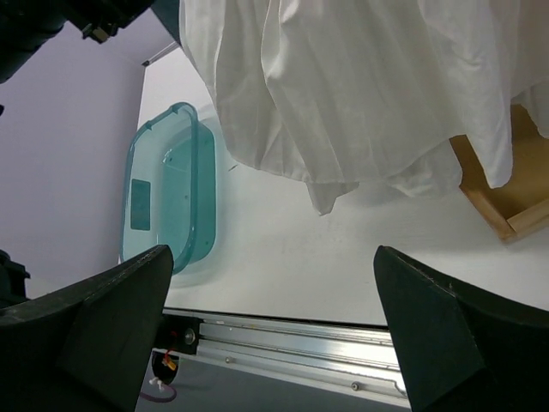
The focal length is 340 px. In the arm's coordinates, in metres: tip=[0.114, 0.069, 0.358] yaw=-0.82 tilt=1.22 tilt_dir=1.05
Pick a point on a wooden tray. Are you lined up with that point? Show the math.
Wooden tray: at (500, 205)
Spot straight below the gripper: (445, 276)
Gap right in the image ≈ 0.071 m
Gap up in the image ≈ 0.080 m
Image right, in the arm's axes = (cos(yaw), sin(yaw)) = (cos(-0.82), sin(-0.82)) = (0.682, -0.731)
Image up, in the arm's axes = (-sin(yaw), cos(yaw)) = (0.731, 0.682)
Move = gap right × image right + gap up × image up = 0.071 × (0.682, -0.731) + 0.080 × (0.731, 0.682) = (0.107, 0.003) m
New position = tip + move = (0.114, 0.069) + (0.107, 0.003) = (0.221, 0.072) m
Length of the move = √(0.107² + 0.003²) = 0.107 m
Lined up (within 0.02 m)? 0.107 ≥ 0.02, so no
